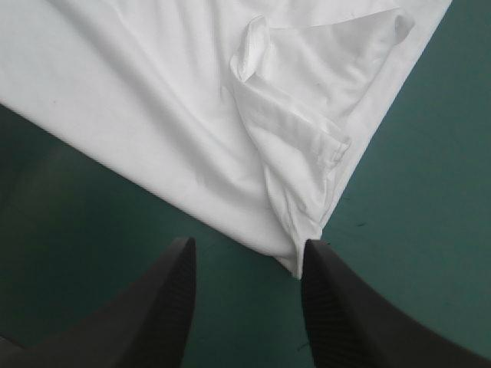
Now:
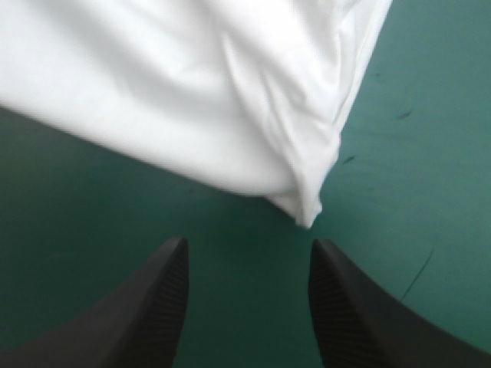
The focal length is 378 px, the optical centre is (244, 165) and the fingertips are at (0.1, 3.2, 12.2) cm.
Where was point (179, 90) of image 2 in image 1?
[235, 188]
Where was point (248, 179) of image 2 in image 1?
[268, 244]
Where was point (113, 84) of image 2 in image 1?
[195, 178]
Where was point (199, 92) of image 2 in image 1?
[246, 191]
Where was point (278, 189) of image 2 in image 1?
[284, 253]
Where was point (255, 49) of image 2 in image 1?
[282, 178]
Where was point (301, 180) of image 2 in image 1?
[298, 250]
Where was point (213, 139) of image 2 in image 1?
[250, 218]
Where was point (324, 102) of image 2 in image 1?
[315, 211]
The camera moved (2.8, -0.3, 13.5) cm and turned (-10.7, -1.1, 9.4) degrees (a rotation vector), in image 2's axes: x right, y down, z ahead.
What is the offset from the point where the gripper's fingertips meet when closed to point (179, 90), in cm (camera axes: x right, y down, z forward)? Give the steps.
Same point in image 1: (235, 188)
Lens distortion: small
Corrected for the turn = (235, 188) rotated by (10.7, 1.1, -9.4) degrees = (240, 118)
Disparity in x = 240 - 179 = 61 px
Pixels from centre = 240 - 244 = -4 px
Depth = (focal length · move right - pixels from centre · move ahead) / disparity = (378 · 2.8 - (-4) · 13.5) / 61 = (1058.4 - (-54)) / 61 = 1112.4 / 61 = 18.2 cm
Right of the camera = (x - centre x) · depth / focal length = (179 - 244) · 18.2 / 378 = -3.1 cm
Down from the camera = (y - centre y) · depth / focal length = (90 - 165) · 18.2 / 378 = -3.6 cm
From the fingertips = (right, down, depth) - fingertips = (-3.1, -3.6, 18.2) - (0.1, 3.2, 12.2) = (-3.2, -6.8, 6.0) cm
Would the fingertips close on that exact spot? no
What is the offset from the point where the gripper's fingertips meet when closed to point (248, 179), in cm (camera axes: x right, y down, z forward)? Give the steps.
Same point in image 1: (268, 244)
Lens distortion: small
Corrected for the turn = (268, 244) rotated by (10.7, 1.1, -9.4) degrees = (281, 167)
Disparity in x = 281 - 248 = 33 px
Pixels from centre = 281 - 244 = 37 px
Depth = (focal length · move right - pixels from centre · move ahead) / disparity = (378 · 2.8 - 37 · 13.5) / 33 = (1058.4 - 499.5) / 33 = 558.9 / 33 = 16.9 cm
Right of the camera = (x - centre x) · depth / focal length = (248 - 244) · 16.9 / 378 = 0.2 cm
Down from the camera = (y - centre y) · depth / focal length = (179 - 165) · 16.9 / 378 = 0.6 cm
From the fingertips = (right, down, depth) - fingertips = (0.2, 0.6, 16.9) - (0.1, 3.2, 12.2) = (0.1, -2.6, 4.7) cm
Would the fingertips close on that exact spot? no
